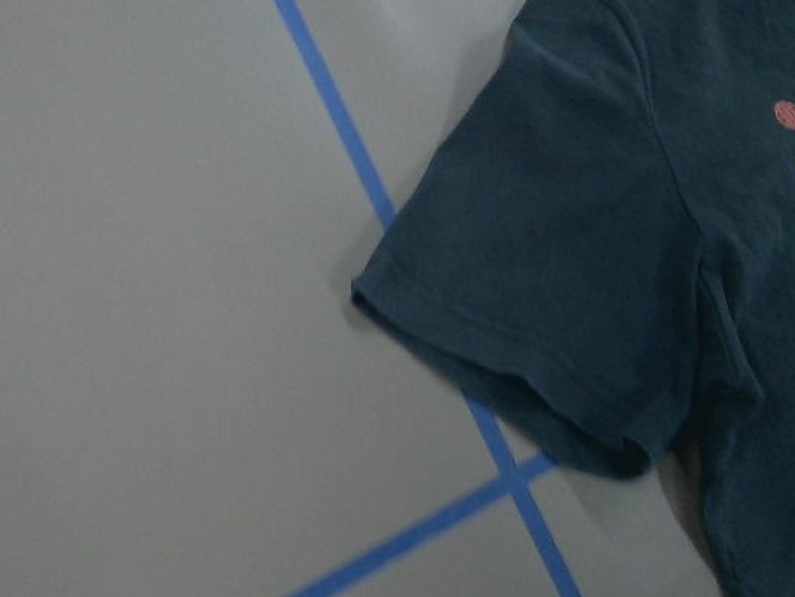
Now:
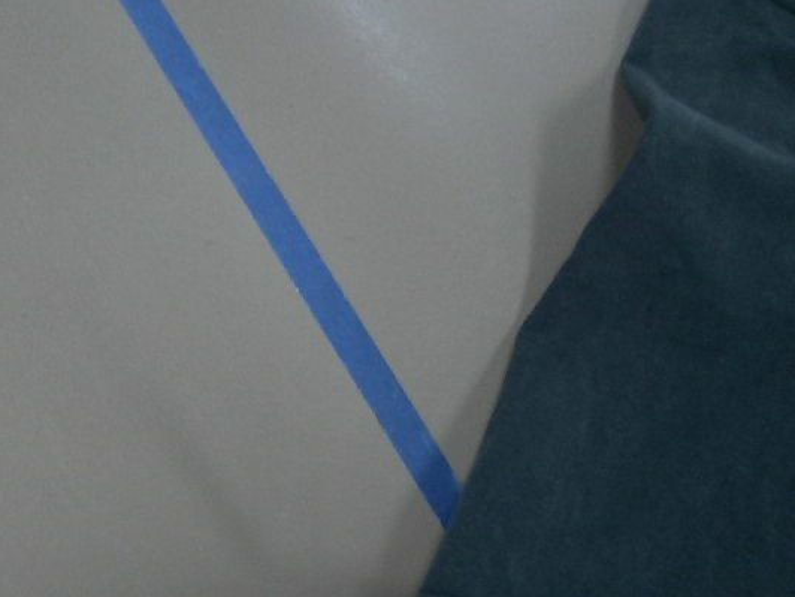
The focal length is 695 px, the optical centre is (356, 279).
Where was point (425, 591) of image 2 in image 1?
[374, 251]
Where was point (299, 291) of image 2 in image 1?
[328, 110]
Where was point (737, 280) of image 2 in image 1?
[553, 137]
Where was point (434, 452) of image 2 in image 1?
[386, 196]
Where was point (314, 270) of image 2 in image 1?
[337, 101]
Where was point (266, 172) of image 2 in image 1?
[318, 51]
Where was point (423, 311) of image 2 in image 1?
[389, 130]
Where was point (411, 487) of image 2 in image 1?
[373, 210]
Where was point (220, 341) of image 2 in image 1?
[287, 128]
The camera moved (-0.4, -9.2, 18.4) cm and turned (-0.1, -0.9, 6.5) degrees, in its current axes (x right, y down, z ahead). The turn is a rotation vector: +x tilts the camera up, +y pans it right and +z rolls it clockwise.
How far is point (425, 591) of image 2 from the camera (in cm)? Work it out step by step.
Same point in image 1: (374, 251)
Lens distortion: small
Corrected for the turn = (374, 251) rotated by (0.1, 0.9, -6.5) degrees = (382, 247)
Shift in y = 247 − 591 = -344 px
Pixels from centre = 247 − 279 = -32 px
Depth = (focal length × move down − pixels from centre × move ahead) ÷ shift = (695 × (-9.2) − (-32) × 18.4) ÷ (-344) = (-6394 − (-588.8)) ÷ (-344) = -5805.2 ÷ (-344) = 16.9 cm
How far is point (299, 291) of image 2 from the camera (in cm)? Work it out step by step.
Same point in image 1: (328, 110)
Lens distortion: small
Corrected for the turn = (328, 110) rotated by (0.1, 0.9, -6.5) degrees = (320, 112)
Shift in y = 112 − 291 = -179 px
Pixels from centre = 112 − 279 = -167 px
Depth = (focal length × move down − pixels from centre × move ahead) ÷ shift = (695 × (-9.2) − (-167) × 18.4) ÷ (-179) = (-6394 − (-3072.8)) ÷ (-179) = -3321.2 ÷ (-179) = 18.6 cm
